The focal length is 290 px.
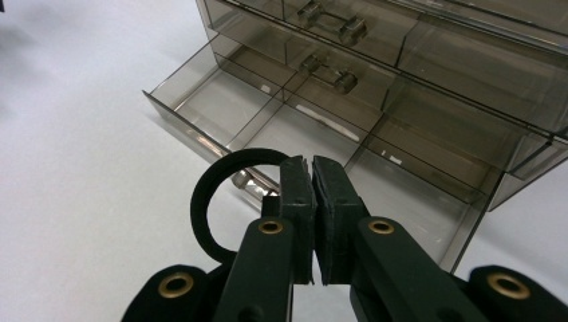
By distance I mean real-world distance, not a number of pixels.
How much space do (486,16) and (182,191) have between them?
18.8 centimetres

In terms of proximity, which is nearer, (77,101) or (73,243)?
(73,243)

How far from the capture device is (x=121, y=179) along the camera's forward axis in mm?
209

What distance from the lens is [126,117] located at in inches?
9.44

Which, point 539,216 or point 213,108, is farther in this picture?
point 213,108

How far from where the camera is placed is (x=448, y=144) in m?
0.155

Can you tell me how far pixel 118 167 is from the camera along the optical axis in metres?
0.215

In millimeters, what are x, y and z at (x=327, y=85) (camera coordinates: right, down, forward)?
(27, -45, 176)

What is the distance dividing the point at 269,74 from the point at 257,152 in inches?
4.96

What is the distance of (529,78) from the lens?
11.0cm

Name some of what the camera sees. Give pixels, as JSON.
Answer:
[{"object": "black hair tie", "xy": [221, 201]}]

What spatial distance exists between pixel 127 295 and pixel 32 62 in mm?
268

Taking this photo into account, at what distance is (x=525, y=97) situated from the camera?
0.116 meters

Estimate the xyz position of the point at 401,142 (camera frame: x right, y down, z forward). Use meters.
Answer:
(0.073, -0.011, 0.180)

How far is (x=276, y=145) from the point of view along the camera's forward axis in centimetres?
21.2

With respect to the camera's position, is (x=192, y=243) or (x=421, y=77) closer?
(x=421, y=77)

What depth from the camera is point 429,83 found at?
0.140 m

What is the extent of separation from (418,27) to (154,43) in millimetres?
255
